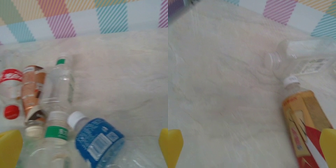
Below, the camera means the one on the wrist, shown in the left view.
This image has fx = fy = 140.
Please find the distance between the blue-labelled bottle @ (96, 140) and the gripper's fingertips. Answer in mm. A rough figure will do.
around 94 mm
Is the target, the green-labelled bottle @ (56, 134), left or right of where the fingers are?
left
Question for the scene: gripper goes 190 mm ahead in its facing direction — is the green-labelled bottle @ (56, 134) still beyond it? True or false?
false
